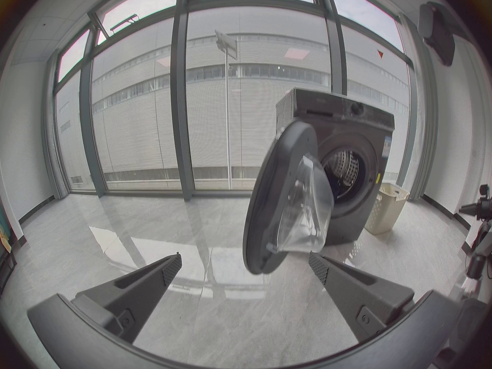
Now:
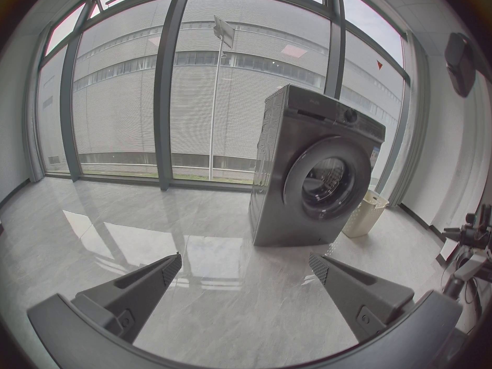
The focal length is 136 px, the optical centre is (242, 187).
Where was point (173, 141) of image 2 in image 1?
[192, 155]
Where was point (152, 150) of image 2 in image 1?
[172, 165]
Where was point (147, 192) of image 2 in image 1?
[172, 203]
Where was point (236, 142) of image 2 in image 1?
[252, 150]
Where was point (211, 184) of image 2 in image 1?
[231, 192]
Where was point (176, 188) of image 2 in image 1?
[199, 198]
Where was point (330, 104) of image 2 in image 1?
[336, 100]
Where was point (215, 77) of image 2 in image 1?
[225, 90]
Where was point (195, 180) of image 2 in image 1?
[215, 190]
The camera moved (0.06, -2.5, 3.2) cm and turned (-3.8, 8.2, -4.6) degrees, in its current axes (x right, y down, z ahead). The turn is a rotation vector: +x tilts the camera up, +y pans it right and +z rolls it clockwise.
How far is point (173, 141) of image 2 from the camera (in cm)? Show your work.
Match in image 1: (192, 155)
Lens distortion: too large to triangulate
Depth ≈ 116.1 cm
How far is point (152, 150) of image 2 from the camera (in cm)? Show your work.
Match in image 1: (172, 165)
Lens distortion: too large to triangulate
Depth ≈ 116.2 cm
